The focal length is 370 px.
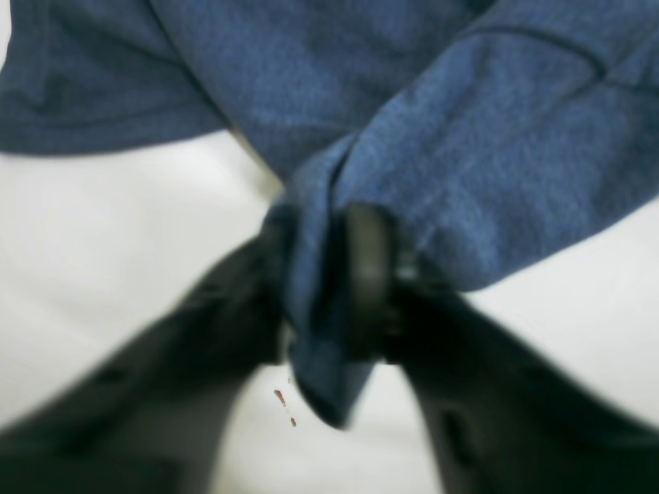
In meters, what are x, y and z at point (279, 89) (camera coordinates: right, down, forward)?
(-0.025, -0.079, 0.189)

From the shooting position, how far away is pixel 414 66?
184mm

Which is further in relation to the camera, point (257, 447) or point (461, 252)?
point (257, 447)

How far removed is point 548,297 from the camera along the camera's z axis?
0.602ft

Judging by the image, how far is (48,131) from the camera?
0.255 metres

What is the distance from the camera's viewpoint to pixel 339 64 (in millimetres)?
189

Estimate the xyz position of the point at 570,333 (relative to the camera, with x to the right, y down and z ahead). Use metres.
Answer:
(0.118, 0.043, 0.181)

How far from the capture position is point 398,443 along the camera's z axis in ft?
0.668

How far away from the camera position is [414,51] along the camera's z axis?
7.27 inches

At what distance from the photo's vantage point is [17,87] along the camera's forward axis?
0.256m

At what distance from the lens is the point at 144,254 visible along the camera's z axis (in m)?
0.239

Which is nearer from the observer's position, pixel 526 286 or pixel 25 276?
pixel 526 286

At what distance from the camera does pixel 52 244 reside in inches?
10.22

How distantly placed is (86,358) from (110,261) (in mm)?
70

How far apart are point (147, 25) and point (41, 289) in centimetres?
19.3

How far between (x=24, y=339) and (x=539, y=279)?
34.0 centimetres

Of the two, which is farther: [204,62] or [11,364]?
[11,364]

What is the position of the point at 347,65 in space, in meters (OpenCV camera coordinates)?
(0.009, -0.092, 0.189)

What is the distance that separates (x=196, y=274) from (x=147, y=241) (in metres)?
0.040

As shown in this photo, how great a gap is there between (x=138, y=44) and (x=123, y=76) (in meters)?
0.025

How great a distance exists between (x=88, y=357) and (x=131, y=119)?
0.163 meters
